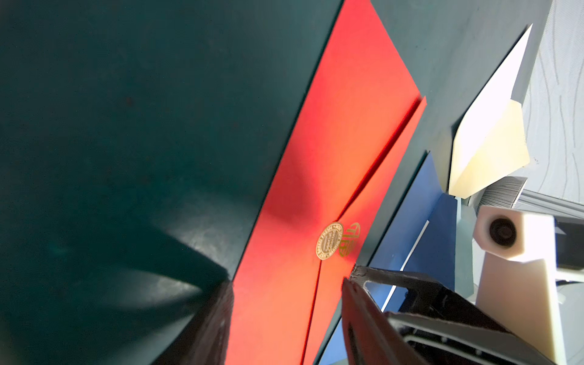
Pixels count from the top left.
Prompt: Sideways, where's the round gold sticker at <329, 240> compared to the fingertips?
Response: 26 mm right

Prompt: State the lateral offset of the red envelope at <363, 105> with respect to the gripper tips.
Response: 42 mm right

Prompt: how far forward must the claw go to be level with the round gold sticker at <329, 240>
Response: 35 mm

Prompt: What is the up/down distance the TCP must travel in the tool frame to align with the red envelope at <363, 105>?
Response: 69 mm up

